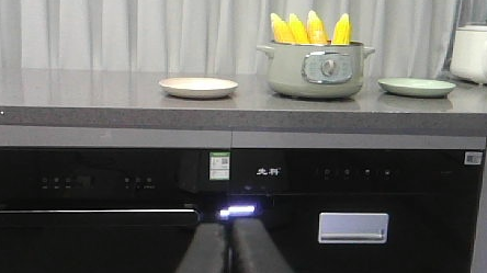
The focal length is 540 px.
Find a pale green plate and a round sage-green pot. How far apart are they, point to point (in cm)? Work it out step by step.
Pale green plate: pixel (416, 84), depth ≈ 152.9 cm
Round sage-green pot: pixel (317, 70), depth ≈ 126.9 cm
Gap across the image ≈ 31.9 cm
Depth gap = 152.9 - 126.9 = 26.0 cm
Total distance = sqrt(gap across the image^2 + depth gap^2) = sqrt(31.9^2 + 26.0^2) = 41.2 cm
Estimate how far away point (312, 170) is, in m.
1.234
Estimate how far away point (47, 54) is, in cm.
175.9
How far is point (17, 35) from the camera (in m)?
1.762
